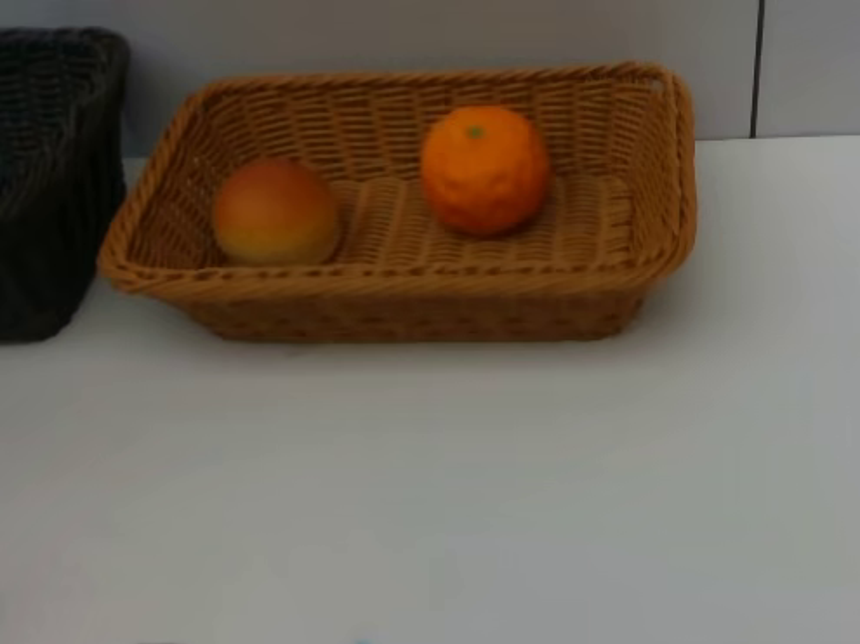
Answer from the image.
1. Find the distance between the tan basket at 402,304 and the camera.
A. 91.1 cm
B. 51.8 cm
B
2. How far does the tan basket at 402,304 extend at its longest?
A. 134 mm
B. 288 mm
B
